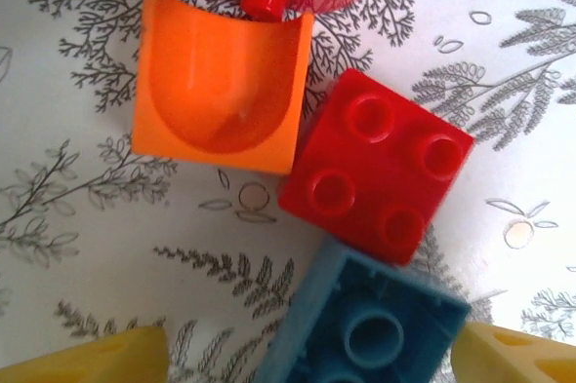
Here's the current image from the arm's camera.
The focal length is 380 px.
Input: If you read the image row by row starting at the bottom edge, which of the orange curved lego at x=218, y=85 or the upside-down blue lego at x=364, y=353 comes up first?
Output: The upside-down blue lego
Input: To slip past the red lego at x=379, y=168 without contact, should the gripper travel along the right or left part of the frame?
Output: Left
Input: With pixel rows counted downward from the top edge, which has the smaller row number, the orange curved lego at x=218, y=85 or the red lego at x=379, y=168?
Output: The orange curved lego
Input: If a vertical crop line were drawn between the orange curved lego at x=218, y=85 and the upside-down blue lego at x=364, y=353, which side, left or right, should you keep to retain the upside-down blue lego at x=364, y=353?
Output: Right
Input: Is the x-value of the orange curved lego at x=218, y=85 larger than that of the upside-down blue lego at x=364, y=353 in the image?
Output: No
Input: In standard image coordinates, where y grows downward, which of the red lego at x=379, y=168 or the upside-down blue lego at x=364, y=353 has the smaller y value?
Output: The red lego
